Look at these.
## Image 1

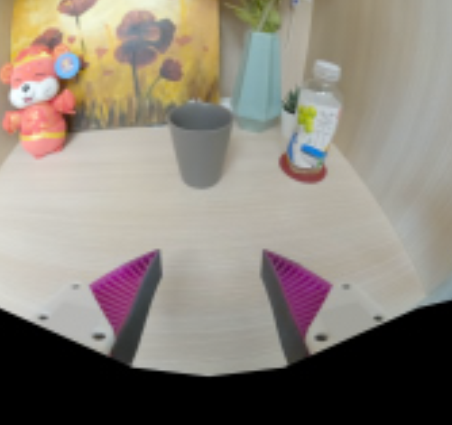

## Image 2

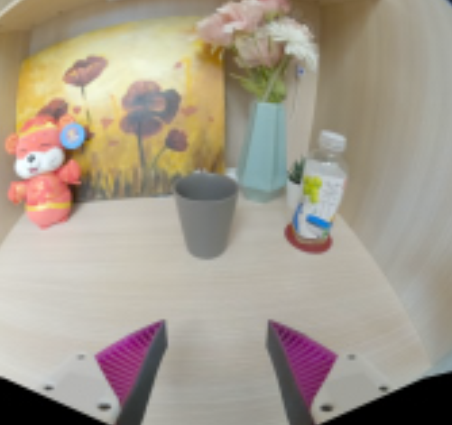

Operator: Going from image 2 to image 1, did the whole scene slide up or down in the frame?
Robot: up
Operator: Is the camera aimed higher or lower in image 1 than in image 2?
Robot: lower
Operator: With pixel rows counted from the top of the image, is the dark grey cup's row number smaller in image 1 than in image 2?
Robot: yes
